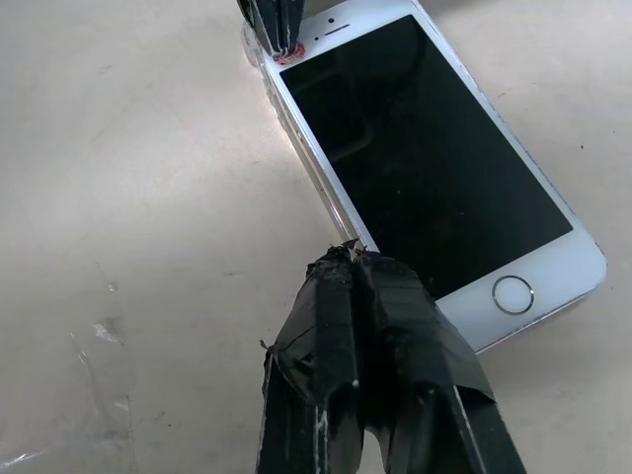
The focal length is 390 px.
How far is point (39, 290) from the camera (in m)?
0.120
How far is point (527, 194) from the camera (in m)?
0.107
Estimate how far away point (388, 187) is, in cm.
11.1
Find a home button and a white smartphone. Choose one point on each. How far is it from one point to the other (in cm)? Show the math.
Home button: at (512, 293), depth ~ 10.0 cm
White smartphone: at (420, 170), depth ~ 11.2 cm
Difference across the image ~ 3.9 cm
Depth difference = 11.2 - 10.0 = 1.2 cm
Straight-line distance = sqrt(difference across the image**2 + depth difference**2) = sqrt(3.9**2 + 1.2**2) = 4.1 cm
